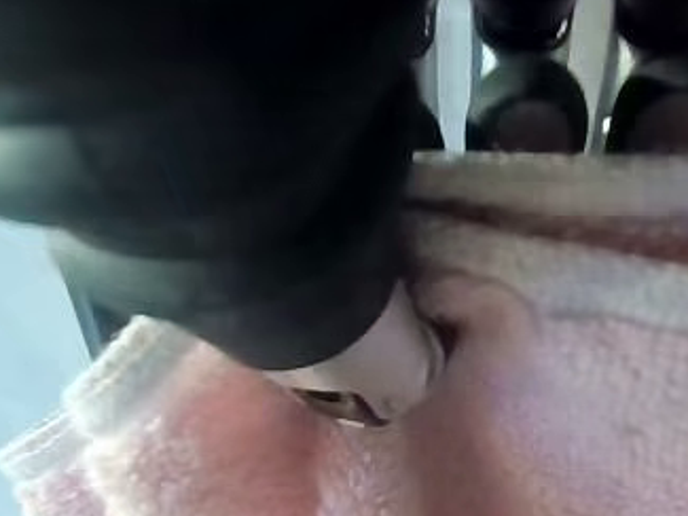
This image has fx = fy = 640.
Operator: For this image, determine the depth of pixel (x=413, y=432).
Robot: 10.5cm
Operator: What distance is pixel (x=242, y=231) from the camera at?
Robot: 6.1cm
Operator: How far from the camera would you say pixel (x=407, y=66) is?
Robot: 6.3cm
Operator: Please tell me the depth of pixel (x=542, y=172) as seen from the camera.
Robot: 10.6cm
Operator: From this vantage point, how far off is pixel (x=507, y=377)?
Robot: 10.6cm
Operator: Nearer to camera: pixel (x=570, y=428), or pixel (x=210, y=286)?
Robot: Pixel (x=210, y=286)
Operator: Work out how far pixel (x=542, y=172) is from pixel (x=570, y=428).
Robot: 4.5cm
